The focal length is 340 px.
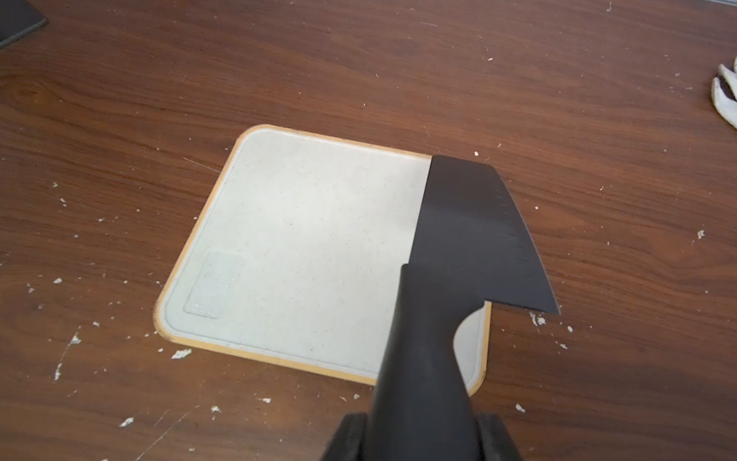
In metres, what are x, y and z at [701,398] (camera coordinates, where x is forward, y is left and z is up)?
(0.238, -0.261, -0.123)

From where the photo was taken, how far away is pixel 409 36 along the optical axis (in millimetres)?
439

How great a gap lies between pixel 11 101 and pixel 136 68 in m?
0.12

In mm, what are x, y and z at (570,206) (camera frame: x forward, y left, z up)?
(317, -203, 22)

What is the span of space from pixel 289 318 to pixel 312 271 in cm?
4.1

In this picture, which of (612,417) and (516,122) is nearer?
(612,417)

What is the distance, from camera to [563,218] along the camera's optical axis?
12.28 inches

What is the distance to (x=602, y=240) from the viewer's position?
0.982 ft

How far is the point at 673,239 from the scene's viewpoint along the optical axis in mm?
295

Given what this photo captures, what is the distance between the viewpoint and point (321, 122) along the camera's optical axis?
37.8 centimetres

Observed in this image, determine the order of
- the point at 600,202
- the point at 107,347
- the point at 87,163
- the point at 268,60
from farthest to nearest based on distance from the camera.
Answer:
1. the point at 268,60
2. the point at 87,163
3. the point at 600,202
4. the point at 107,347

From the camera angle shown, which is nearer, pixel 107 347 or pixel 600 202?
pixel 107 347

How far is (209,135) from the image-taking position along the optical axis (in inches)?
14.84

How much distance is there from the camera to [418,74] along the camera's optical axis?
1.334ft

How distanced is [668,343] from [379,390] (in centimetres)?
30.4

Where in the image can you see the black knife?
(475,235)

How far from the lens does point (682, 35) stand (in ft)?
1.40

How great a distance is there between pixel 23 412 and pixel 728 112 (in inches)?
28.16
